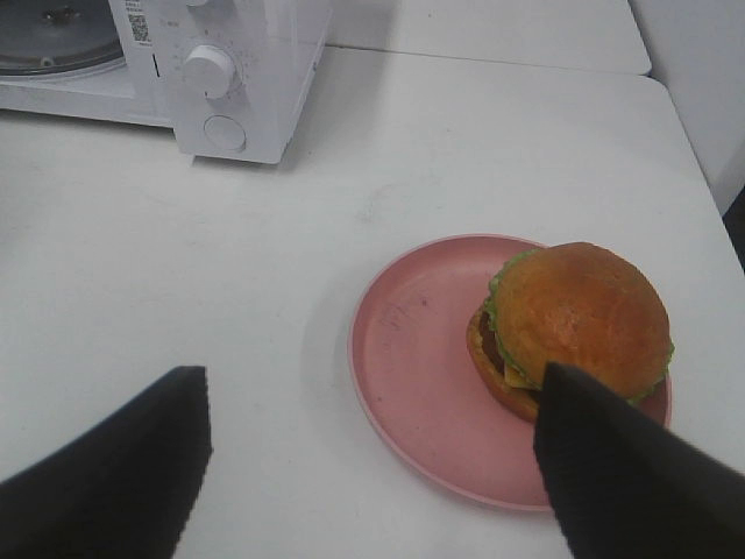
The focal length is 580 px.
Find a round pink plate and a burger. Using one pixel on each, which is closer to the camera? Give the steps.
Round pink plate: at (419, 338), depth ≈ 41.8 cm
Burger: at (576, 320), depth ≈ 32.6 cm
Depths: 32.6 < 41.8
Answer: burger
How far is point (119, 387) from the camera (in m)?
0.387
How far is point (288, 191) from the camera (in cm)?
52.5
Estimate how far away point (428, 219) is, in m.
0.507
